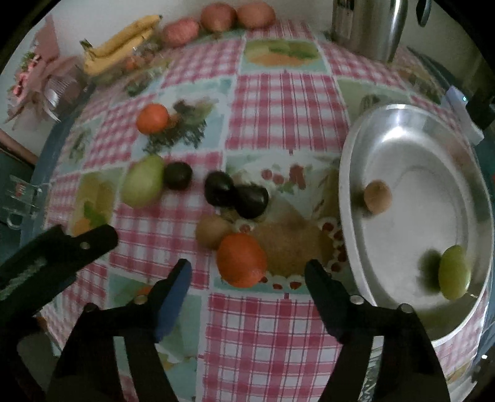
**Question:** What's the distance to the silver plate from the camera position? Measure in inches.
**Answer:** 4.5 in.

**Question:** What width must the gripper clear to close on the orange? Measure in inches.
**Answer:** 1.3 in.

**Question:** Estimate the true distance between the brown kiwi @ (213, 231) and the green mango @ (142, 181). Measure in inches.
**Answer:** 3.0 in.

